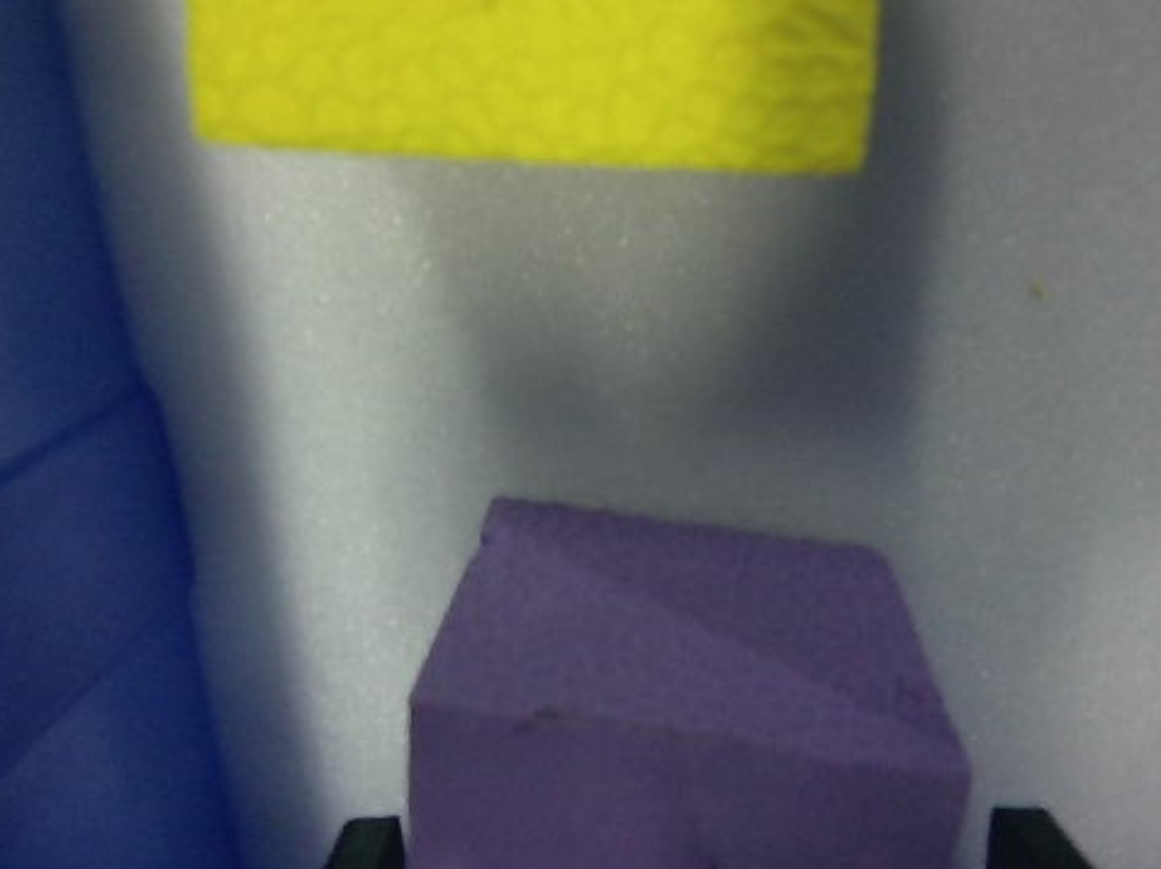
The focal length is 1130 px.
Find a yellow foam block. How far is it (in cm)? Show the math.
Location: (534, 8)
Edges: (188, 19), (877, 19)
Span in pixels = 877 - 188 = 689 px
True span: about 5.9 cm
Distance from the camera = focal length * true span / span in pixels = 1130 * 5.9 / 689 = 9.7 cm
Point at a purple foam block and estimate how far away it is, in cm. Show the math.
Location: (682, 802)
Edges: (408, 764), (970, 782)
Span in pixels = sqrt((970 - 408)^2 + (782 - 764)^2) = 562 px
True span: about 5.9 cm
Distance from the camera = focal length * true span / span in pixels = 1130 * 5.9 / 562 = 11.9 cm
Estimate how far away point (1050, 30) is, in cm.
15.1
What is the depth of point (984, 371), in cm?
16.6
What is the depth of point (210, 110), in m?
0.100
